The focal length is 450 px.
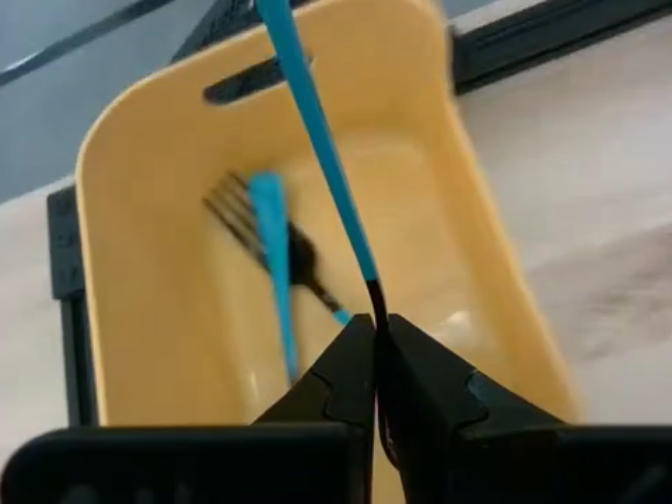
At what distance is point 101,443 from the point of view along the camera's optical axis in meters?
0.034

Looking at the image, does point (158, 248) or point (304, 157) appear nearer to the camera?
point (158, 248)

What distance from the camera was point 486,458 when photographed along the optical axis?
0.163 ft

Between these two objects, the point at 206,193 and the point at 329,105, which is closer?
the point at 329,105

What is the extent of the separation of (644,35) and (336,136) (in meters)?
0.150

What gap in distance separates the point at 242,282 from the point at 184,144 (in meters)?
0.069

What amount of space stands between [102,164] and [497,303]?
0.535 ft

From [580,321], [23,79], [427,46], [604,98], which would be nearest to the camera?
[427,46]

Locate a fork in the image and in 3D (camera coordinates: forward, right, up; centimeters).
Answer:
(300, 259), at (21.4, -1.7, -0.4)

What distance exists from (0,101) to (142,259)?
158.1 centimetres

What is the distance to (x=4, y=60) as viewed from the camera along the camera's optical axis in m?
1.433

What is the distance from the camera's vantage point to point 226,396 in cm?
19.6

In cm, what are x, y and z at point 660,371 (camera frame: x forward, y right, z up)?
(17.3, 12.5, -4.6)

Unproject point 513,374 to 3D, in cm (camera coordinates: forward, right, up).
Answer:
(17.9, 7.0, -4.9)

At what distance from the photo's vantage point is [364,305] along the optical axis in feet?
0.671

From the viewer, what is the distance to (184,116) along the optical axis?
18.5cm

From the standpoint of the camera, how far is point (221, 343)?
208 mm

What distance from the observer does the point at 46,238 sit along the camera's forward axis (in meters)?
0.265
